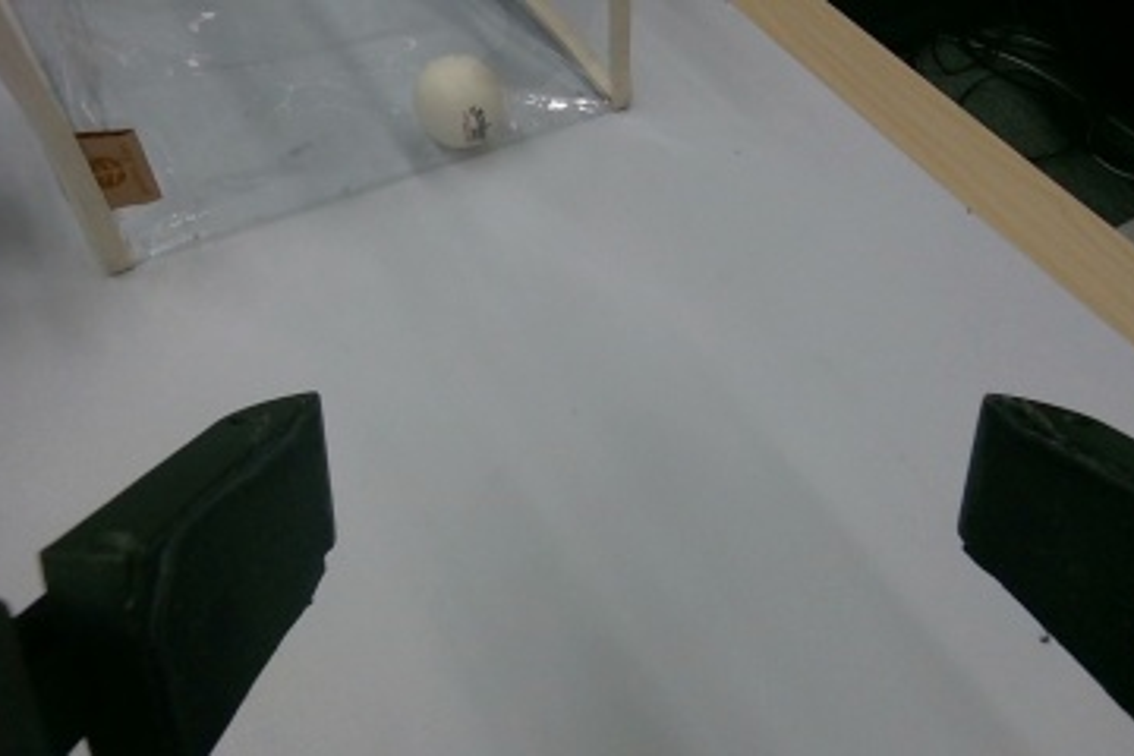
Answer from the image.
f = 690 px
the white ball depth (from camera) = 304 mm.
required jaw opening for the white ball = 40 mm.
